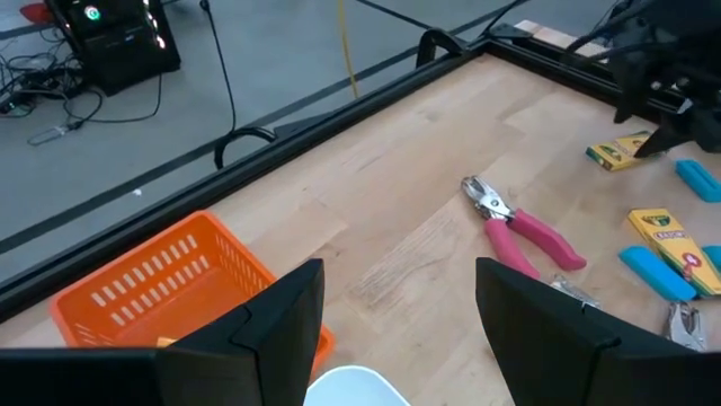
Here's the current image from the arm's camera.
Looking through the gripper camera, what's the vertical distance between the gripper's aim line and the orange basket at pixel (x=169, y=276) in centimetres? Just the number. Count down as positive.
Answer:
9.1
left shift needed to align gripper with the orange basket at pixel (x=169, y=276)?
Answer:
yes
Give me the depth of the orange basket at pixel (x=169, y=276). (Unit: centimetres) Just the number.
Answer:
28.1
